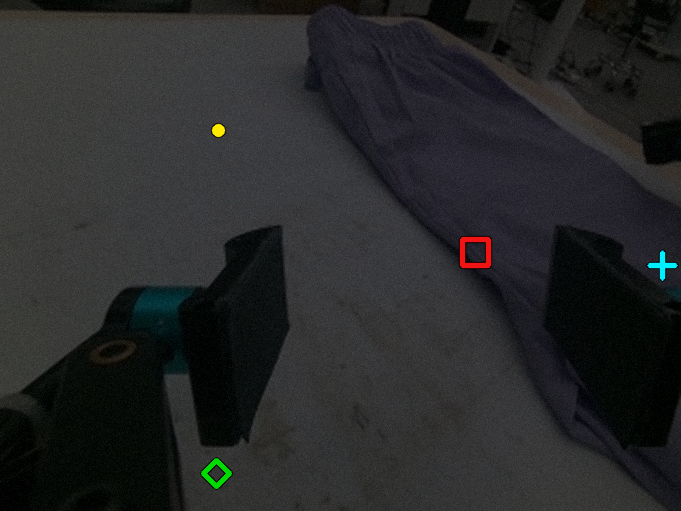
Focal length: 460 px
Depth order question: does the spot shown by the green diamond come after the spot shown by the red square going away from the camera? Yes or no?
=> No.
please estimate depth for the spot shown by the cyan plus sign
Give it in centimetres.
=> 27.1
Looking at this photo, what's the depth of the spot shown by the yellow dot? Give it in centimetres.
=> 27.3
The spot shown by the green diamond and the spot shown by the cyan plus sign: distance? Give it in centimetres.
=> 27.8
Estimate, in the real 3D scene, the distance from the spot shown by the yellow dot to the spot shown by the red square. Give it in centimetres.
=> 16.2
